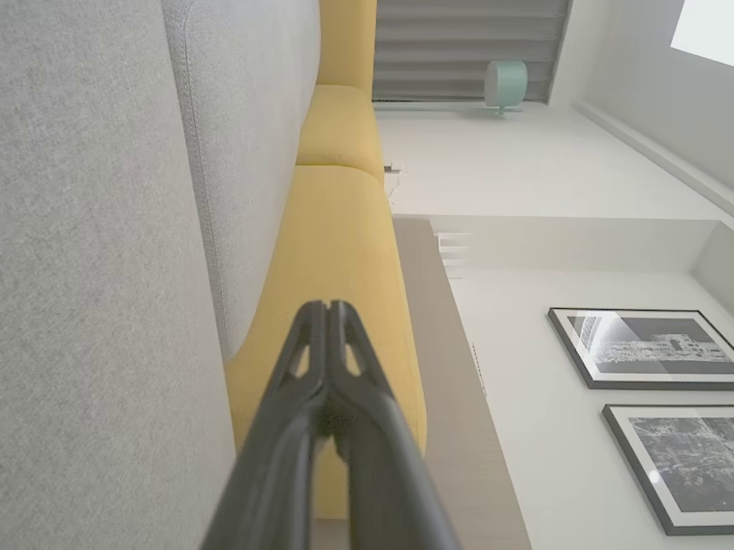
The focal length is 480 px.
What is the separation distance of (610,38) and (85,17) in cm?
409.8

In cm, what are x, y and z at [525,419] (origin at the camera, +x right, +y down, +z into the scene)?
(49.4, 45.7, 153.7)

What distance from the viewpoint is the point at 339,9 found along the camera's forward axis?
2.55 metres

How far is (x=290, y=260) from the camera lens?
3.703 ft

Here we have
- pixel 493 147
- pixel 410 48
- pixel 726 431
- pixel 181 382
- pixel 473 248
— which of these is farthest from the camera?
pixel 410 48

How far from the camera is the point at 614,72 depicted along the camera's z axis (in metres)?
3.46

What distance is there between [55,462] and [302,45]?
1.53 meters

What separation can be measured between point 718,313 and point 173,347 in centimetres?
237.4

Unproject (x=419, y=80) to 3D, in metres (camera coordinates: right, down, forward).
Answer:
(0.397, -1.500, 3.686)

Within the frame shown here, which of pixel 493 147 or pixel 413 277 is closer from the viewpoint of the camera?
pixel 413 277

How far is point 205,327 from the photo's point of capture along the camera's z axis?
0.42 m

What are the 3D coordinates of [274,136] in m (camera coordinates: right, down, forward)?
(-0.171, -0.259, 0.866)

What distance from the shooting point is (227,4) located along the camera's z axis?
0.61 m

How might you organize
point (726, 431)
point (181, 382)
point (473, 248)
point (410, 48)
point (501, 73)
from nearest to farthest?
point (181, 382) → point (726, 431) → point (473, 248) → point (501, 73) → point (410, 48)

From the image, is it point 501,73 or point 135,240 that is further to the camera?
point 501,73

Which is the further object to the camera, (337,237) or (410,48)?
(410,48)

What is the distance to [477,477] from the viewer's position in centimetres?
105.1

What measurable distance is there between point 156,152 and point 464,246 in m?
1.96

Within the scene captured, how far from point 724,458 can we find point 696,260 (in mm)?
1157

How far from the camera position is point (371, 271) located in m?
1.13

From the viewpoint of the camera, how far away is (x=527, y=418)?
1.54 m

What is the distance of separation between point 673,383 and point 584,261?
73.4 cm

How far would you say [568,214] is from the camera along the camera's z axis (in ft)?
7.07
